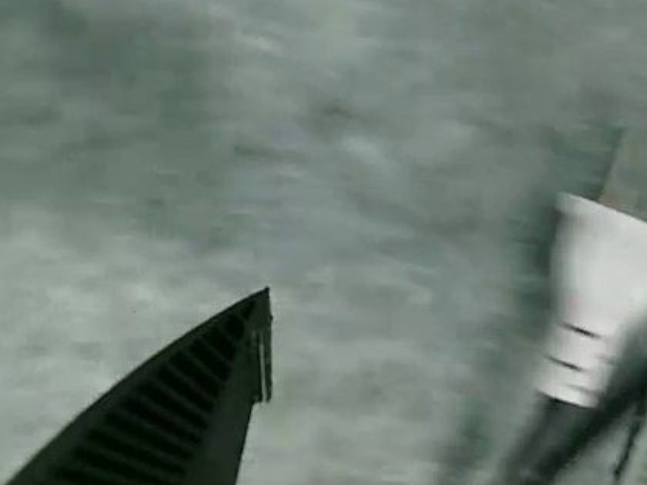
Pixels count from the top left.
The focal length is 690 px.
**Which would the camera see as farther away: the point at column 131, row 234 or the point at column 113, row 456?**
My answer is the point at column 131, row 234.

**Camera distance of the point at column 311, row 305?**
That's 5.6 inches.

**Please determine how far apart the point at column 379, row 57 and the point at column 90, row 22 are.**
I'd say 2.1 inches.

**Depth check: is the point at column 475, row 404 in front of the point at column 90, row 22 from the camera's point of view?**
No

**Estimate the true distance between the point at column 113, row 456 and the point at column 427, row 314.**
Best guess: 2.9 inches.

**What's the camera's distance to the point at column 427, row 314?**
It's 5.7 inches away.

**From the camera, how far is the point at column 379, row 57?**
It's 5.1 inches away.

